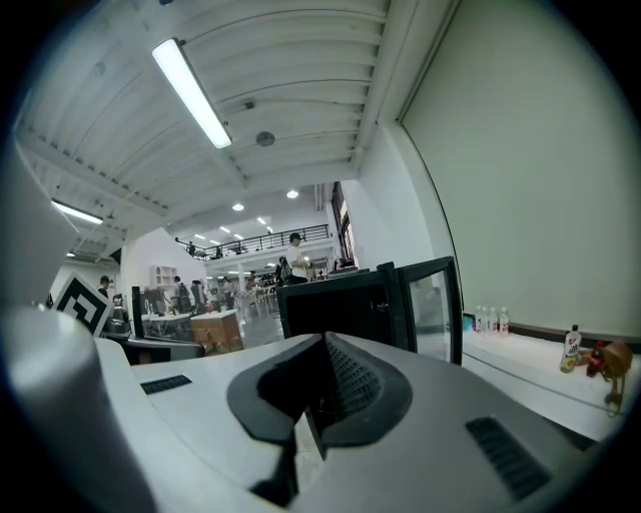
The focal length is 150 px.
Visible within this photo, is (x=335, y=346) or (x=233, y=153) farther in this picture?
(x=233, y=153)

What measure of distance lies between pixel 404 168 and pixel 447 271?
1.264 metres

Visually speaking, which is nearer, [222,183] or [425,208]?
[425,208]

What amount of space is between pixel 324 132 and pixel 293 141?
1.487 ft

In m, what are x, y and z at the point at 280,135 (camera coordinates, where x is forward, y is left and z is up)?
(1.723, 0.587, 1.673)

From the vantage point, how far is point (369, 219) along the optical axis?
8.069 ft

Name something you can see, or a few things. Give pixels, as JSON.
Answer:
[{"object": "fridge", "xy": [336, 300]}]

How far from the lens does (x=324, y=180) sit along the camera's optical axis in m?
2.547

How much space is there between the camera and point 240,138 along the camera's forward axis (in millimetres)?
1585

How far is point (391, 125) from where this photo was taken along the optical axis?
1.329m

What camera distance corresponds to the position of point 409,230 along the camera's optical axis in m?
1.430

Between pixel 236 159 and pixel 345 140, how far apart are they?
170.9cm

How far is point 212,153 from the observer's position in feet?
5.051

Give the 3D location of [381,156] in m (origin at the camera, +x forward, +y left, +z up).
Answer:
(1.628, -0.715, 1.255)

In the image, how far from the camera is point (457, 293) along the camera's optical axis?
46.2 cm

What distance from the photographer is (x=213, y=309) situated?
88.84 inches

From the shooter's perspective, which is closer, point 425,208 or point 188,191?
point 425,208

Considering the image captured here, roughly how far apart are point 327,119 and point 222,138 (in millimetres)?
1305
